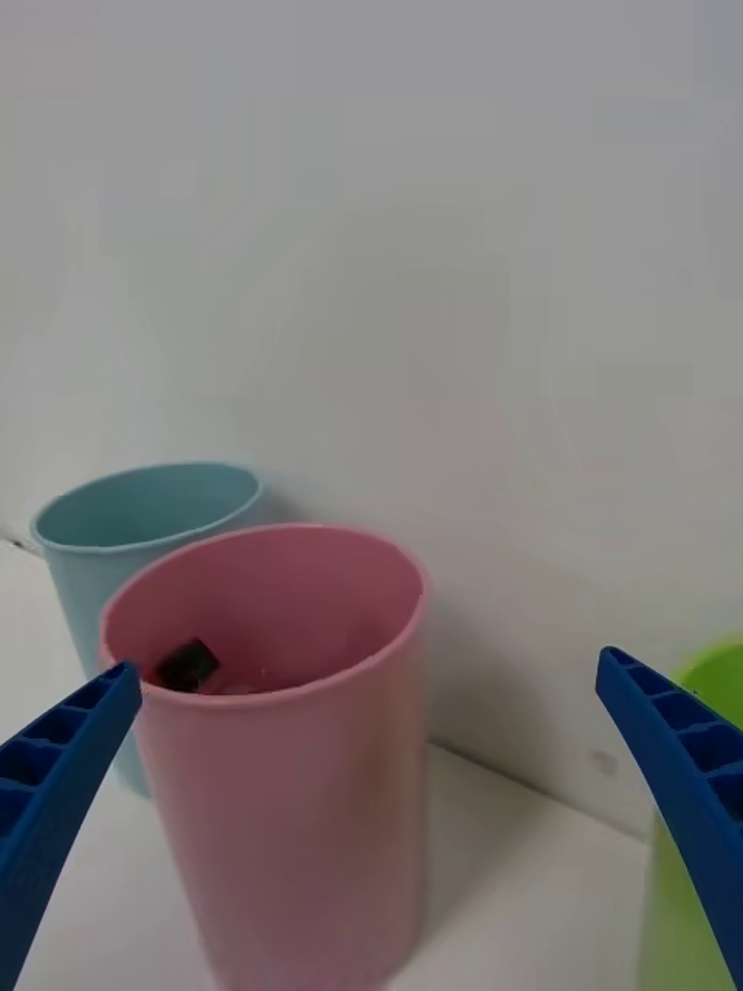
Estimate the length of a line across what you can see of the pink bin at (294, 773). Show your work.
Real span ≈ 13.8 cm
Opposite edges: (145, 759), (425, 757)
Span in pixels = sqrt((425 - 145)^2 + (759 - 757)^2) = 280 px
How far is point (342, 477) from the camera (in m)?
0.457
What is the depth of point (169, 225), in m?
0.470
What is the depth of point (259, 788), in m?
0.255
